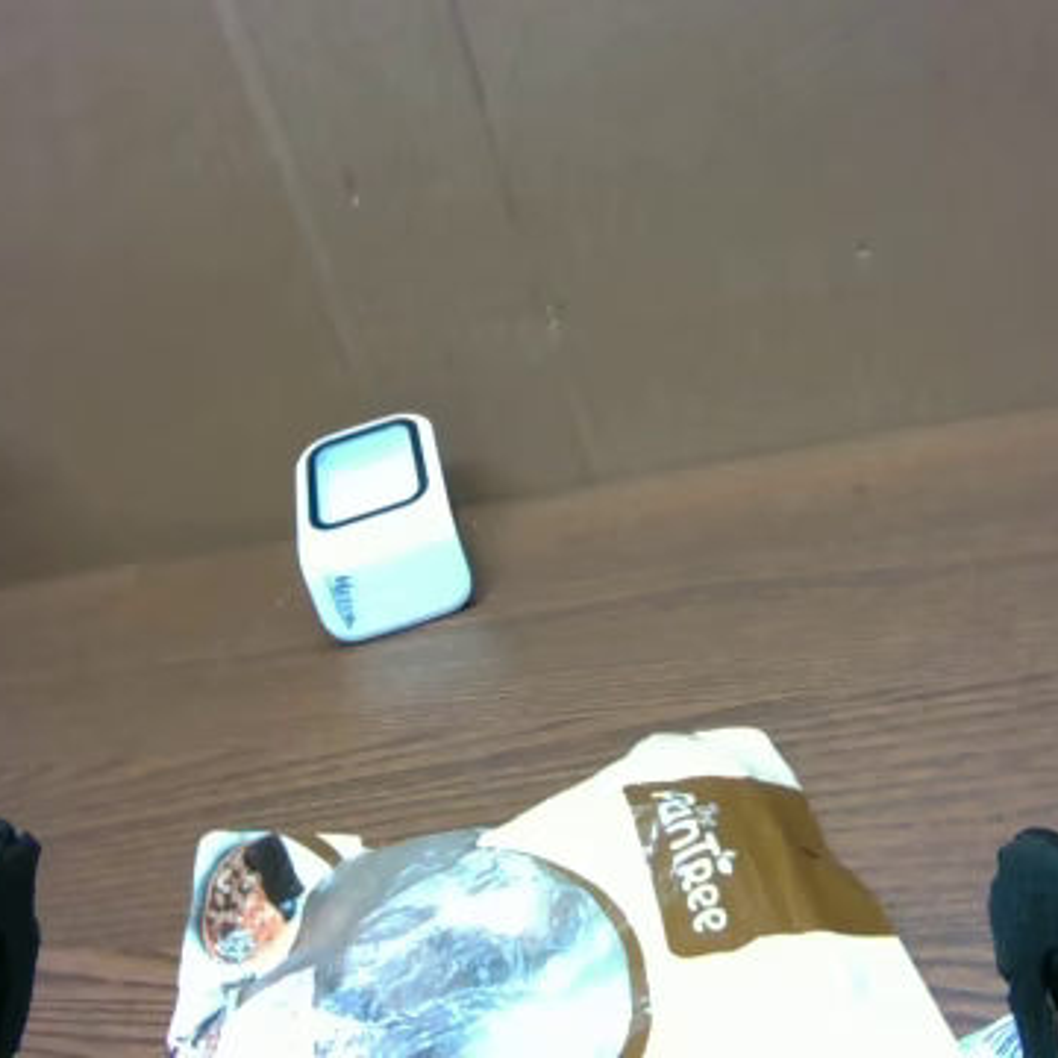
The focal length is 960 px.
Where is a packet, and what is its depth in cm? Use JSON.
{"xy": [648, 924], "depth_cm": 27.5}
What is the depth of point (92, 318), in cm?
69.9
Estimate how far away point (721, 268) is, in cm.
57.3
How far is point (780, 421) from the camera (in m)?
0.608
